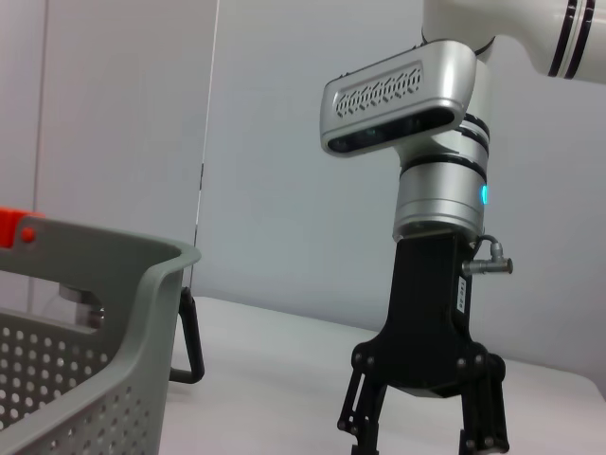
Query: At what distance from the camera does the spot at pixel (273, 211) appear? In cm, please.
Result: 89.8 centimeters
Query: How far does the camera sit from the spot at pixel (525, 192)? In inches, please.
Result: 31.8 inches
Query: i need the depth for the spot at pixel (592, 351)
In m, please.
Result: 0.812 meters
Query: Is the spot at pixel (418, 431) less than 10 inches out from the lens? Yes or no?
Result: no
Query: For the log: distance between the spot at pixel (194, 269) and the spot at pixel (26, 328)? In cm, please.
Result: 58.4 centimeters
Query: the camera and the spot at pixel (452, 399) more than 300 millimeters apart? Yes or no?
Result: yes
